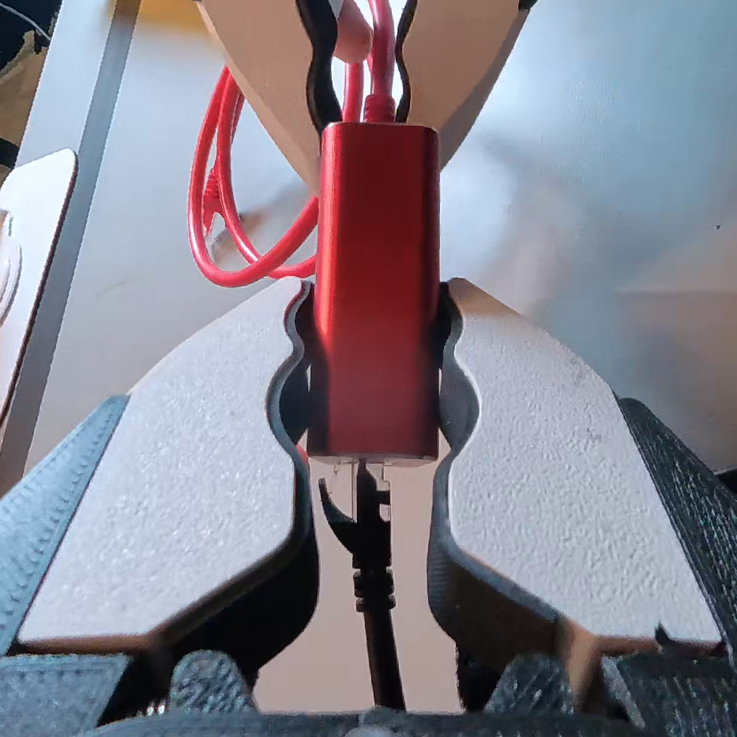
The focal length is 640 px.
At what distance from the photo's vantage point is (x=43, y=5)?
2.039 metres

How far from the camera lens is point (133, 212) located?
1.292 ft

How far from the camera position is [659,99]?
17.9cm

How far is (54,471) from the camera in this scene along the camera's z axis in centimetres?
8.2

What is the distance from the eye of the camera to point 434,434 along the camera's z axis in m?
0.111

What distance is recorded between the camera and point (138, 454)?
85 mm

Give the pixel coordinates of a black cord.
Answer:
(375, 584)

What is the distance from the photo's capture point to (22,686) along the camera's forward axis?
61mm
